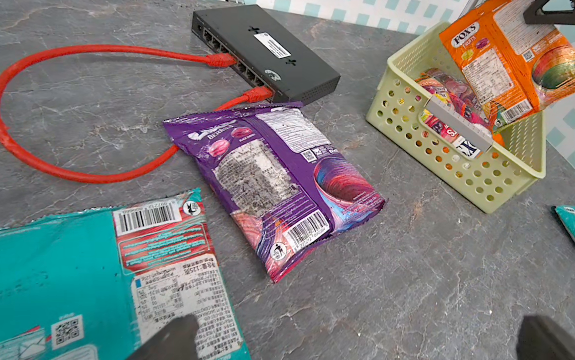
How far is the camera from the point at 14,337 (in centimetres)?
19.5

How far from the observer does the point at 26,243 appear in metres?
0.224

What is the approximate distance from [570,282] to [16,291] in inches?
19.16

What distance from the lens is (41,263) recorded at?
8.57 inches

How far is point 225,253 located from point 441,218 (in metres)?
0.230

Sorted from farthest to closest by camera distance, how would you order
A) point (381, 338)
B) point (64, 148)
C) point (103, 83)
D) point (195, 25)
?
point (195, 25), point (103, 83), point (64, 148), point (381, 338)

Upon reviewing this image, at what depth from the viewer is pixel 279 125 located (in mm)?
326

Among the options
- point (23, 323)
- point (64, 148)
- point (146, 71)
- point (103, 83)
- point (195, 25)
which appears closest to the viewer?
point (23, 323)

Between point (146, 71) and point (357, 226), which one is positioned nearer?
point (357, 226)

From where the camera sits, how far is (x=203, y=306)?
22.1 cm

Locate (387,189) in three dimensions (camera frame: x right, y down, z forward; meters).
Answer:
(0.111, 0.010, 0.356)

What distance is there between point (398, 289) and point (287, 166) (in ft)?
0.454

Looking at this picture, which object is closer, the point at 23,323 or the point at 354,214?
the point at 23,323

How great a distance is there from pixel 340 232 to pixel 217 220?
0.323ft

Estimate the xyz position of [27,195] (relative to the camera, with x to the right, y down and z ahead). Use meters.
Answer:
(-0.165, 0.007, 0.259)

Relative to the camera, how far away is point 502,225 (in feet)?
1.217

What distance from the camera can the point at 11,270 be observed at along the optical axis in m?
0.213

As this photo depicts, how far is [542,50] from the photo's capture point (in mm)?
356

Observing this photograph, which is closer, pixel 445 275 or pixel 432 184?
pixel 445 275

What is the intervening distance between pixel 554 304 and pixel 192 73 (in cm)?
45.2

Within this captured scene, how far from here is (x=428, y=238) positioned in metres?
0.327

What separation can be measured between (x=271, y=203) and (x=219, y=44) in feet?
0.742

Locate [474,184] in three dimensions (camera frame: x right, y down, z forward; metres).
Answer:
(0.222, 0.006, 0.362)
